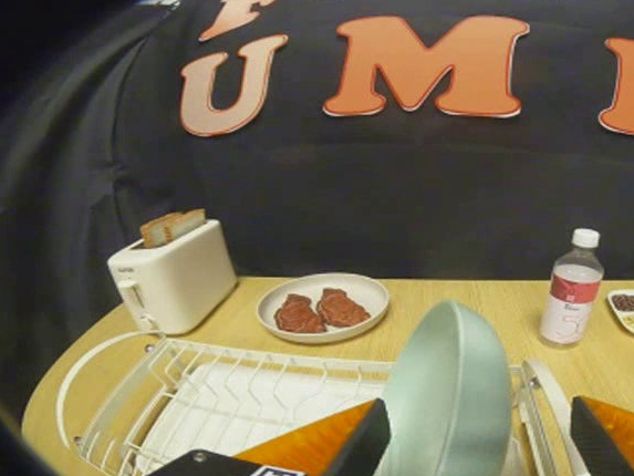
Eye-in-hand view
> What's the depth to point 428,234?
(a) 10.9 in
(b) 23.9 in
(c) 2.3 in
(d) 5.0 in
b
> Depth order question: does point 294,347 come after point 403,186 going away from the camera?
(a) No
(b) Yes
a
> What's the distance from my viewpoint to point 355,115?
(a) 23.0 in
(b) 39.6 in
a
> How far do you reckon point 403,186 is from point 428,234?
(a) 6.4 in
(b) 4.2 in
b
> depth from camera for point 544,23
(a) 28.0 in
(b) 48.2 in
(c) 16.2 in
c
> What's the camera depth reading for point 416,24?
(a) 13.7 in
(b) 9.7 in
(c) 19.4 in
c
